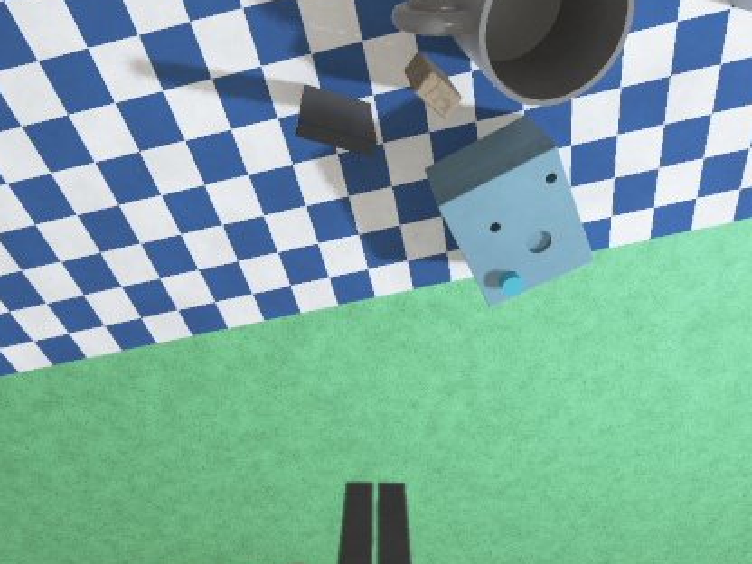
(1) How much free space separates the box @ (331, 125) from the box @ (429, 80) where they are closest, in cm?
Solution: 2.9 cm
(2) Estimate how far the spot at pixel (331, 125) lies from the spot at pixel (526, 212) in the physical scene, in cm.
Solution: 13.4 cm
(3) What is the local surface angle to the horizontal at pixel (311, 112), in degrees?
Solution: 90 deg
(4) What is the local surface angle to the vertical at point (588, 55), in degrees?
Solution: 0 deg
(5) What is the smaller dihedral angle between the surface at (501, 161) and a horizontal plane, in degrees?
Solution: 89 deg
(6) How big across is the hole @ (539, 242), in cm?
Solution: 1.7 cm
